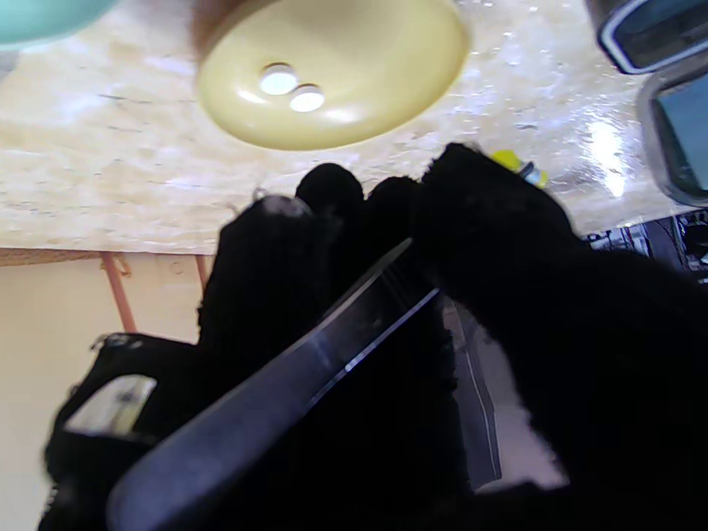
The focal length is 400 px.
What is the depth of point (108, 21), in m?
0.133
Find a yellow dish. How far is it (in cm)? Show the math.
Location: (375, 66)
Opposite edges: (196, 75), (459, 75)
Size in the image = 459 - 196 = 263 px
Actual size: about 9.8 cm
Depth = focal length * actual size / size in the image = 400 * 9.8 / 263 = 14.9 cm
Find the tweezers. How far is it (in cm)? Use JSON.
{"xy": [278, 397], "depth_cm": 6.5}
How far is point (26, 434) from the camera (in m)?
0.320
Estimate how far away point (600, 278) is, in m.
0.058
